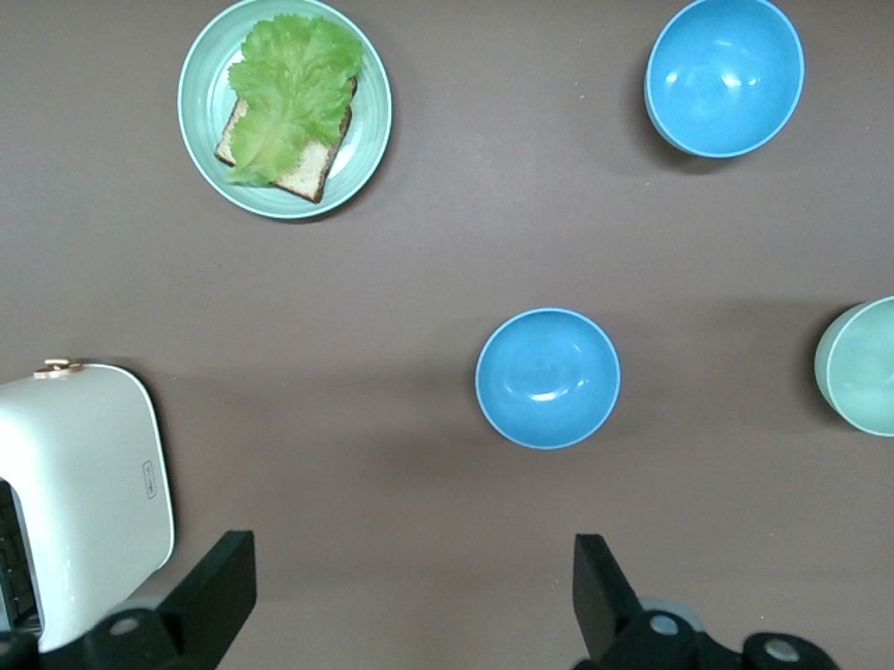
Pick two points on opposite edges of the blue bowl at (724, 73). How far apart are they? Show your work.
Physical size ≈ 13.2 cm
Edges: (646, 78), (803, 78)
Size in the image = 803 − 646 = 157 px
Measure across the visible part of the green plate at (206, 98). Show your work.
Physical size ≈ 19.9 cm
Edges: (178, 109), (391, 109)
Size in the image = 391 − 178 = 213 px
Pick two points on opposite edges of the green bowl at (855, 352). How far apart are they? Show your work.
Physical size ≈ 11.5 cm
Edges: (854, 307), (854, 425)
Size in the image = 425 − 307 = 118 px
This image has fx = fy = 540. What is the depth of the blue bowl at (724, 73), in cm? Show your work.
Distance from the camera = focal length × physical size / size in the image = 540 × 13.2 / 157 = 45.4 cm
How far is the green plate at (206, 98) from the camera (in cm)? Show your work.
Distance from the camera = focal length × physical size / size in the image = 540 × 19.9 / 213 = 50.5 cm
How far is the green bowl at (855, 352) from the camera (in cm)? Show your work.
Distance from the camera = focal length × physical size / size in the image = 540 × 11.5 / 118 = 52.6 cm
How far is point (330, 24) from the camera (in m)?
0.487
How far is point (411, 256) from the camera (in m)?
0.538
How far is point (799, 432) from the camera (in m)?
0.559
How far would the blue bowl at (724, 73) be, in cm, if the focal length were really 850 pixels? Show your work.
Distance from the camera = focal length × physical size / size in the image = 850 × 13.2 / 157 = 71.5 cm
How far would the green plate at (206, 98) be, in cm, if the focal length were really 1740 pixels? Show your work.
Distance from the camera = focal length × physical size / size in the image = 1740 × 19.9 / 213 = 162.6 cm
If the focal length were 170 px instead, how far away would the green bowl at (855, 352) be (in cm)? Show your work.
Distance from the camera = focal length × physical size / size in the image = 170 × 11.5 / 118 = 16.6 cm
